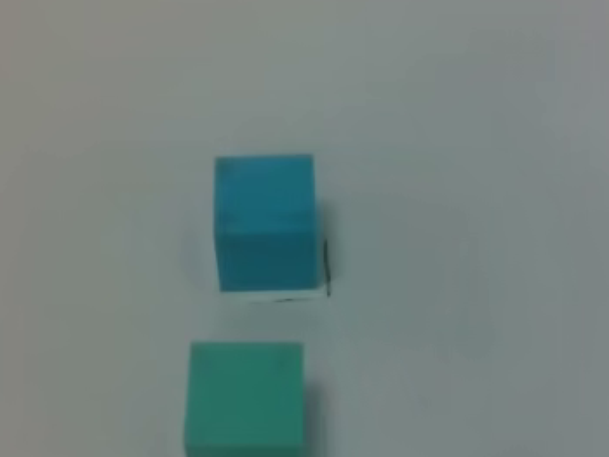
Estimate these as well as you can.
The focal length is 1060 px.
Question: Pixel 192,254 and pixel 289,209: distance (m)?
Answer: Approximately 0.060 m

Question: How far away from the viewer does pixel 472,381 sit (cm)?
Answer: Approximately 41.3 cm

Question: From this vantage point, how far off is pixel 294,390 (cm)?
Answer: Approximately 36.6 cm

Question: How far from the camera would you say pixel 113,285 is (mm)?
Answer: Approximately 441 mm

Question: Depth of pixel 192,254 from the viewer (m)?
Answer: Approximately 0.453 m

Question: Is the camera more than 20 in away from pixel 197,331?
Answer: No

